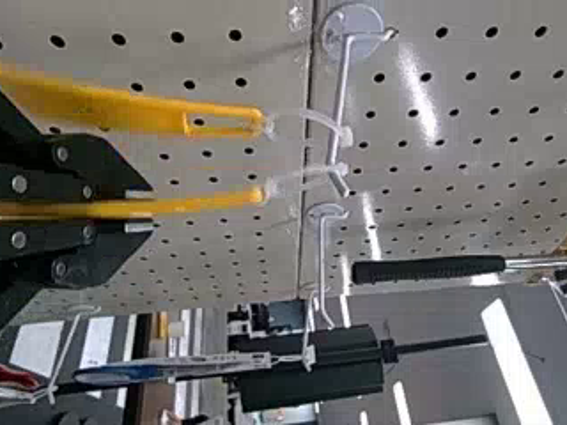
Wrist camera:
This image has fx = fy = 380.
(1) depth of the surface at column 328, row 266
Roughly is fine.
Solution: 44 centimeters
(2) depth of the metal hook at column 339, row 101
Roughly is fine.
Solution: 17 centimeters
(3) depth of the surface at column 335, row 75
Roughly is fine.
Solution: 22 centimeters
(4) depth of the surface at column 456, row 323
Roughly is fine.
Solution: 350 centimeters
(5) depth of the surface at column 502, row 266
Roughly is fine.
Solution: 34 centimeters
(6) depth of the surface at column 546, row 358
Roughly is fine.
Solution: 285 centimeters
